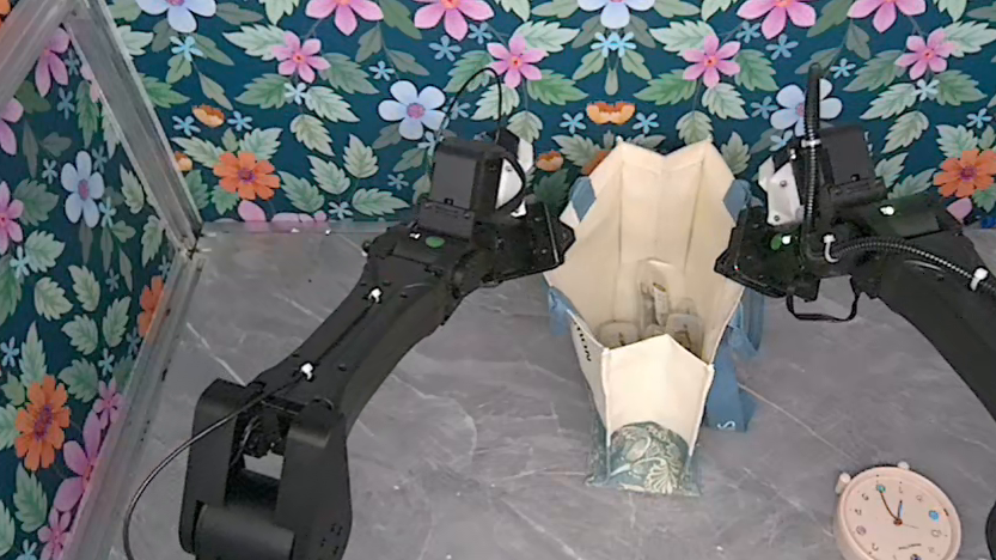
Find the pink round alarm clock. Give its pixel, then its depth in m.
(898, 524), 0.922 m
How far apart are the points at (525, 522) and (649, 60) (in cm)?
56.6
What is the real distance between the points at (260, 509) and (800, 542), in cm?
60.5
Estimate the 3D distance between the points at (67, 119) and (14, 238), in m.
0.173
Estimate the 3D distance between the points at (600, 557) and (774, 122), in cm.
59.5
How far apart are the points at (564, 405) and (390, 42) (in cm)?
48.2
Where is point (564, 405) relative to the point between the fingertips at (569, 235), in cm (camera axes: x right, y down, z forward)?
-0.5, 19.6, 10.5
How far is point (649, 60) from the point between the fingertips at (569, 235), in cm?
27.0
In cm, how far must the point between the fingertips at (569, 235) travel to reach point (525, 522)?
31.8
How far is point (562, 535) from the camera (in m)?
0.945
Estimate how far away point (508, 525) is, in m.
0.958
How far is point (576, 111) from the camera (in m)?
1.126
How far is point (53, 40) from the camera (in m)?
0.969
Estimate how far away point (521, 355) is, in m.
1.098
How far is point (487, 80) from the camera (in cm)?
109.5
